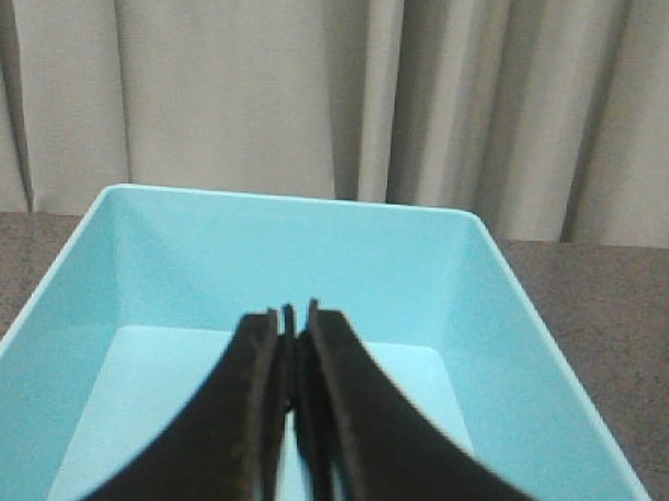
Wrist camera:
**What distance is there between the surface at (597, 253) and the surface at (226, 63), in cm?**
Somewhere around 38 cm.

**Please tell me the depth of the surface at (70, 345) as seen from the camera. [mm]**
It's about 385 mm away.

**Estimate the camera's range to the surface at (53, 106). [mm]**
The camera is 595 mm from the surface at (53, 106).

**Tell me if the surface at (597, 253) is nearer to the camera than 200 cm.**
Yes.

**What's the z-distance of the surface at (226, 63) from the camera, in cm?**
Approximately 61 cm.

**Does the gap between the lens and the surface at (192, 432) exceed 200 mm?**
No.

